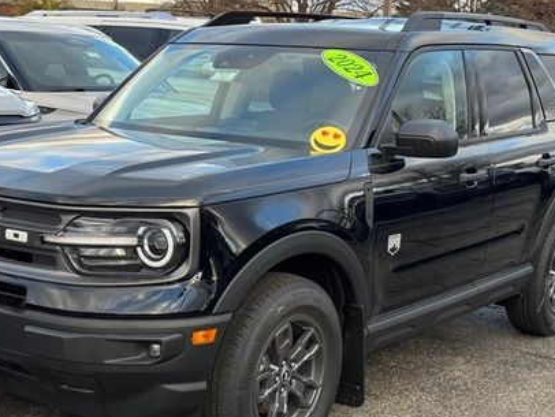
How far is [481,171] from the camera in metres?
4.69

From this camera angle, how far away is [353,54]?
4317 millimetres

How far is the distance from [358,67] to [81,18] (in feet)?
29.5

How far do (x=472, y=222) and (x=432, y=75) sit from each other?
2.55ft

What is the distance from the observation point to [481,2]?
40180mm

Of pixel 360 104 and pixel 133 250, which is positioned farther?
pixel 360 104

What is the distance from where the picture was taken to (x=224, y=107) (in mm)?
4356

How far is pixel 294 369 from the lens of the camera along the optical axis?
3.65m

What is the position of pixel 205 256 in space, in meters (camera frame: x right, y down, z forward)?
(-0.25, 0.17, 3.14)

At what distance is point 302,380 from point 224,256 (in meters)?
0.80

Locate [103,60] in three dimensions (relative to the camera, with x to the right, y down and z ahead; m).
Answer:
(-1.72, -1.46, 8.80)

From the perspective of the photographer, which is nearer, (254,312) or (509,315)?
(254,312)

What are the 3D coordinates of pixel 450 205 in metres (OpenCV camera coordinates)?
(0.85, -0.01, 4.45)

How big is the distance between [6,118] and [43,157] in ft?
7.49

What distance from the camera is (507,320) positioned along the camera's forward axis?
6.10 meters

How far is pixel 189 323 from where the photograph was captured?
3085 millimetres

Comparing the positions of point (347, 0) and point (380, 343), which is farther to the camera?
point (347, 0)

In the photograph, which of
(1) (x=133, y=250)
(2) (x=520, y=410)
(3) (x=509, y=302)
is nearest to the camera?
(1) (x=133, y=250)

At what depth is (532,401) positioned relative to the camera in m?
4.61

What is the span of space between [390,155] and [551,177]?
1.76 metres

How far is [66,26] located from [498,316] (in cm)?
535

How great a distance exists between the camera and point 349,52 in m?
4.33

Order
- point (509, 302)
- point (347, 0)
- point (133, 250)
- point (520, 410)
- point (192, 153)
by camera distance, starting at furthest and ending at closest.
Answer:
point (347, 0) > point (509, 302) > point (520, 410) > point (192, 153) > point (133, 250)
